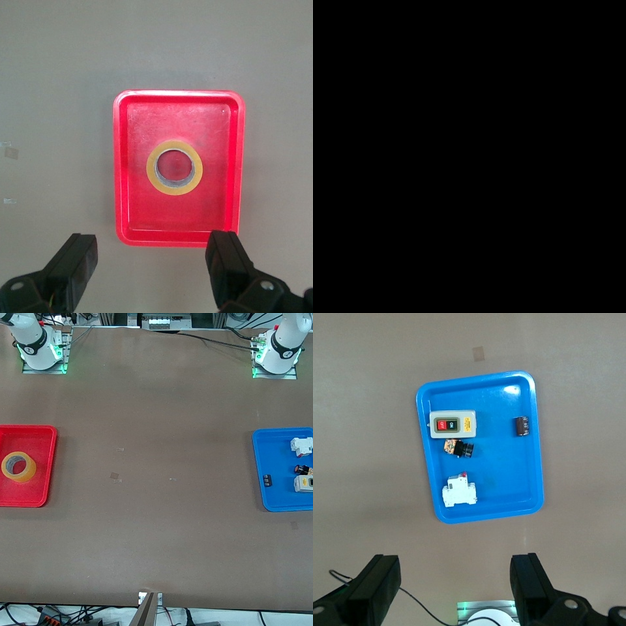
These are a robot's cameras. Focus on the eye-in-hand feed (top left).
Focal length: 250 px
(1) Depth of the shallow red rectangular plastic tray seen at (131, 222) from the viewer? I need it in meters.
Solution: 0.578 meters
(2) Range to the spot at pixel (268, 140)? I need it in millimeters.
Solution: 523 millimeters
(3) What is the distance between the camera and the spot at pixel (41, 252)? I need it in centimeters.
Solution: 60.5 centimeters
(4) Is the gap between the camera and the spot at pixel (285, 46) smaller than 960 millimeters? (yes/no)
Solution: yes
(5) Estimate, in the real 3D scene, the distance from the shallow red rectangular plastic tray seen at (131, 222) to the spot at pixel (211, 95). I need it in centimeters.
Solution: 32.9 centimeters
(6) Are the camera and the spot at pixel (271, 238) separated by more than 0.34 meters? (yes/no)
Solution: yes
